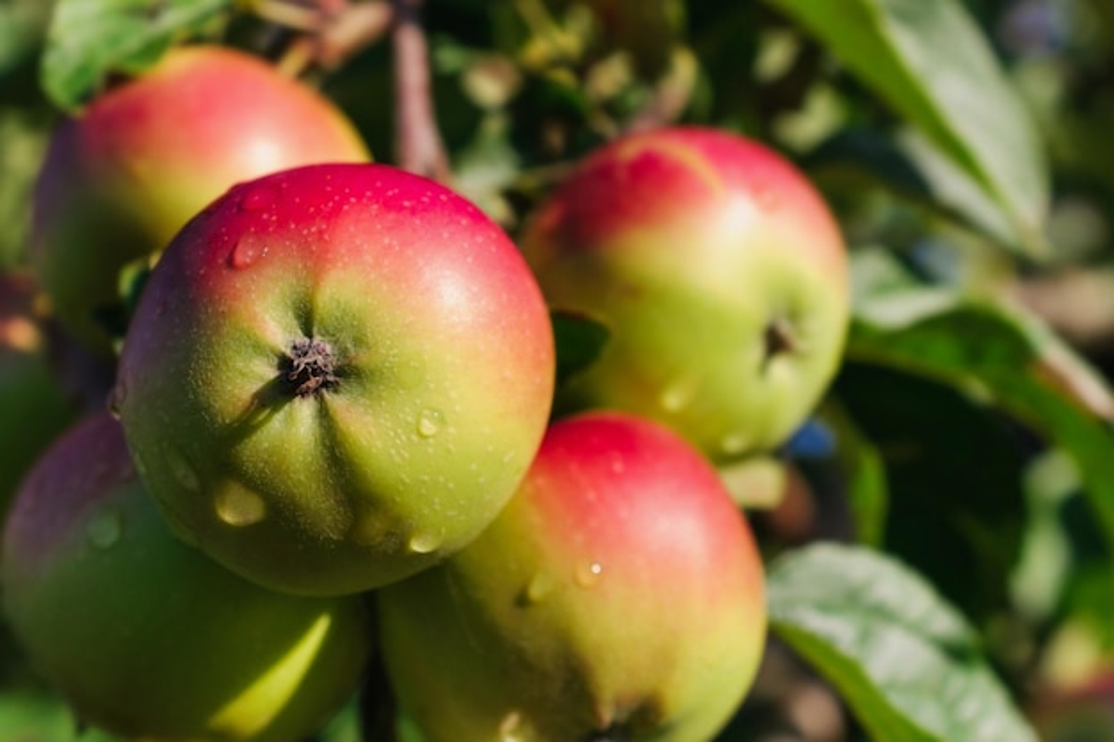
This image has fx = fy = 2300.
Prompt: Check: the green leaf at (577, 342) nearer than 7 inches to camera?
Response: No

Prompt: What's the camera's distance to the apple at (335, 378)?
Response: About 14.6 inches

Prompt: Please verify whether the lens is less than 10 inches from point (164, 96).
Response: No

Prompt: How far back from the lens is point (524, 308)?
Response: About 15.3 inches

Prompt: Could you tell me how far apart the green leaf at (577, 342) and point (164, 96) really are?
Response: About 4.1 inches

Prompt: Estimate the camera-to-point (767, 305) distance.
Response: About 18.2 inches

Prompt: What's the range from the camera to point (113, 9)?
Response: About 19.2 inches

